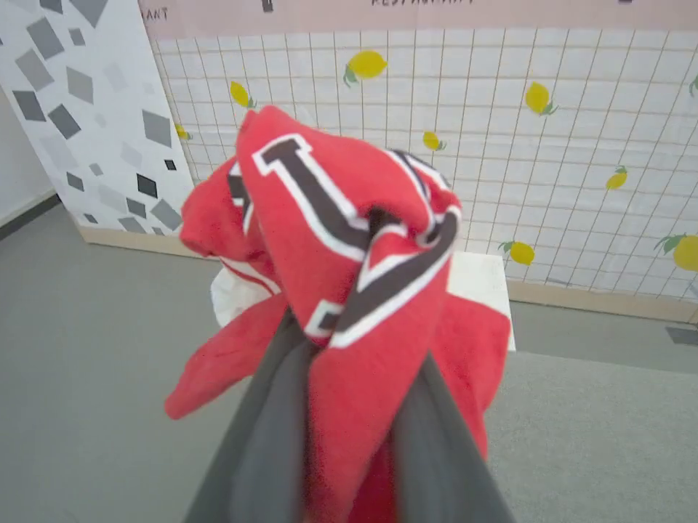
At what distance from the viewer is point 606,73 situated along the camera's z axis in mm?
600

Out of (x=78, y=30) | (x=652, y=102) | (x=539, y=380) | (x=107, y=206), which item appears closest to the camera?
(x=539, y=380)

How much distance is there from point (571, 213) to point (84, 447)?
1133mm

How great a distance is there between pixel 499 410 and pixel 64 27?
3.623ft

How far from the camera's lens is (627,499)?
27.8 cm

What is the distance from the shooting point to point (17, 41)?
2.556ft

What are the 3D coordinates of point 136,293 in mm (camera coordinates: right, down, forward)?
(-645, 96, 1052)

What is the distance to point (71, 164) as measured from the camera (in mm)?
993

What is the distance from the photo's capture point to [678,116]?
2.010 feet

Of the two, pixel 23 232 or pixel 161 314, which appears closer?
pixel 161 314

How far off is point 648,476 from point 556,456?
7.0 centimetres

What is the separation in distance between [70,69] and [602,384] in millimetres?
1182

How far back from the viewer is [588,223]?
772mm

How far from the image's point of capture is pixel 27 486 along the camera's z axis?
654 millimetres

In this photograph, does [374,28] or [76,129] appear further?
[76,129]

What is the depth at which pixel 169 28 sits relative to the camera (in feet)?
2.295

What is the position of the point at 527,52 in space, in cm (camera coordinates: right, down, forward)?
(30.7, -36.0, 60.7)
